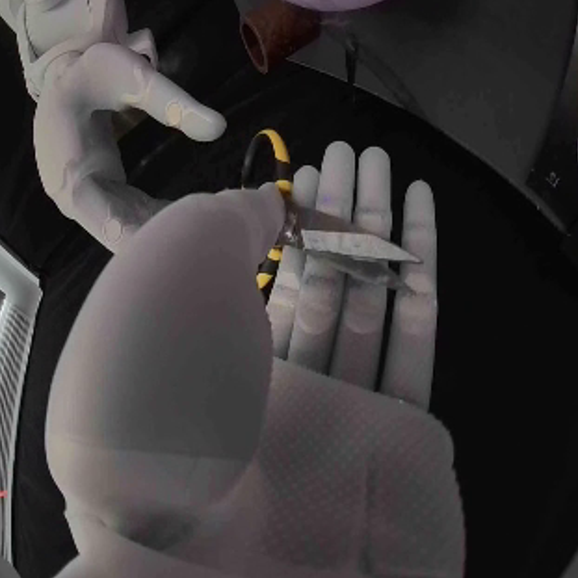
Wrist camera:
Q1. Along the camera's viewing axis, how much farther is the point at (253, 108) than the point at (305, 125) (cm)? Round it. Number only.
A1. 17

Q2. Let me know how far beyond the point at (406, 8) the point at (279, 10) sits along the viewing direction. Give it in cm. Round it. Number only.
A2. 9

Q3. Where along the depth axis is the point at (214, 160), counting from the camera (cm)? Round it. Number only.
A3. 88

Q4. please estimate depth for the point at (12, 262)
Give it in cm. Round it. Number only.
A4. 85

